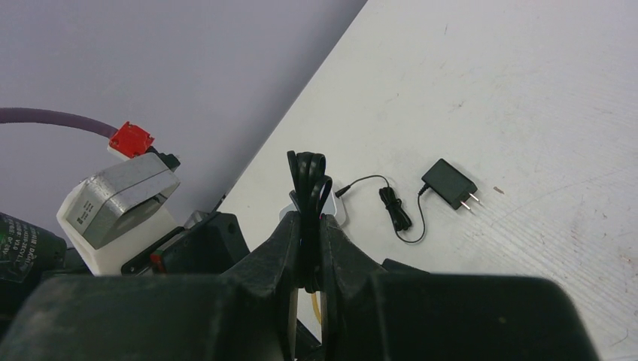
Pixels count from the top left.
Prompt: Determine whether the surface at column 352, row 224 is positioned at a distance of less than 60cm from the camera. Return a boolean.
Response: True

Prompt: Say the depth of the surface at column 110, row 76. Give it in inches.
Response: Approximately 18.8in

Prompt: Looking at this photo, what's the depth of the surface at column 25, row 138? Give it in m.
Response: Approximately 0.456m

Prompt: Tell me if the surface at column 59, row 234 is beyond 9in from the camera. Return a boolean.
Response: True

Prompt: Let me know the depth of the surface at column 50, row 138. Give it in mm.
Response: Approximately 473mm

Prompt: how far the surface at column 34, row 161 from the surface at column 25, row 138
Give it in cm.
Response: Approximately 3.7cm

